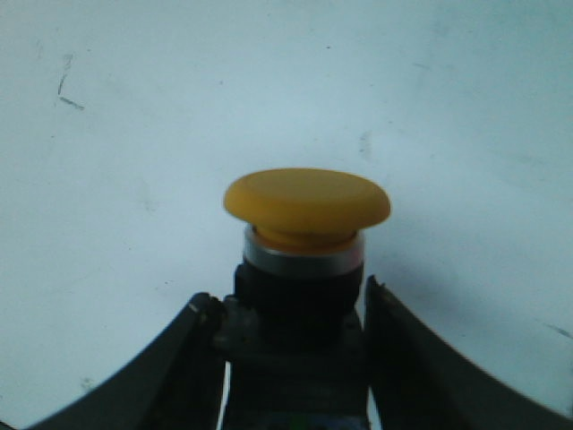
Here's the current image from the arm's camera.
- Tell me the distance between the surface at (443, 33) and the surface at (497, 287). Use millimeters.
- ~143 millimeters.
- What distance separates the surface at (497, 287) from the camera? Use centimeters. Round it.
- ~25 centimeters.
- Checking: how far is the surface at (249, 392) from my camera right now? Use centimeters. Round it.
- ~10 centimeters.
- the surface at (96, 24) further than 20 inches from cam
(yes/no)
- No.
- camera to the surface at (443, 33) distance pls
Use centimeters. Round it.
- ~25 centimeters.
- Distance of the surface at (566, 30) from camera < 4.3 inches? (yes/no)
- No.
